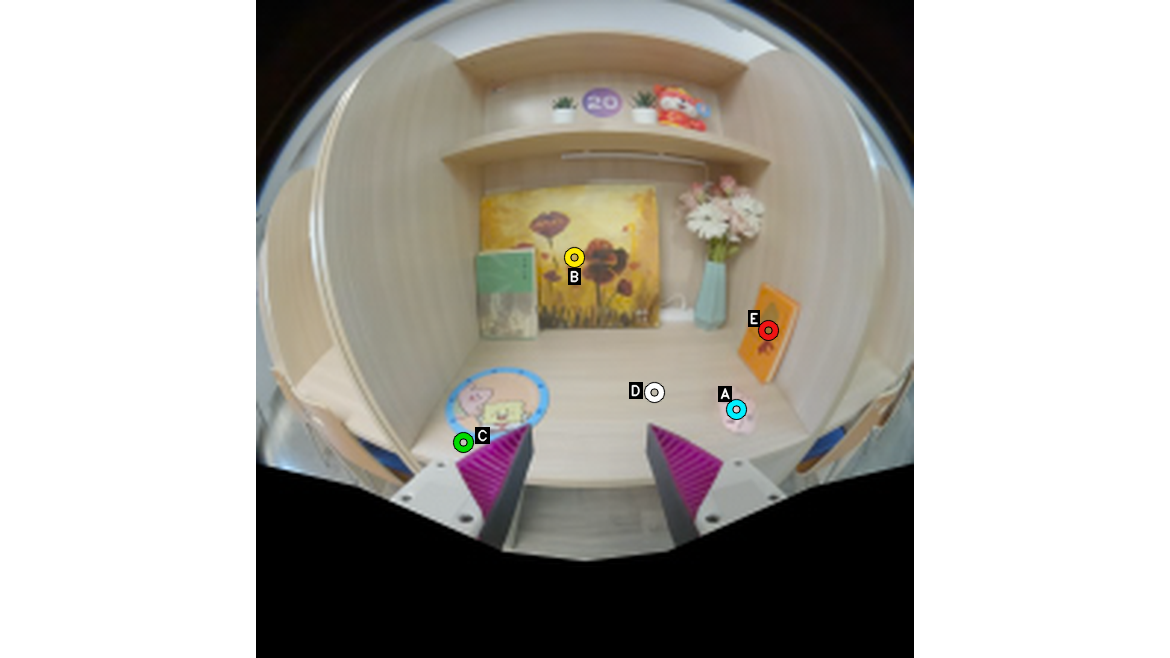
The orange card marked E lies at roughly 452 mm from the camera.
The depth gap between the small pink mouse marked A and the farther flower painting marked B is 298 mm.
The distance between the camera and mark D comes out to 482 mm.
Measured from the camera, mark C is 378 mm away.
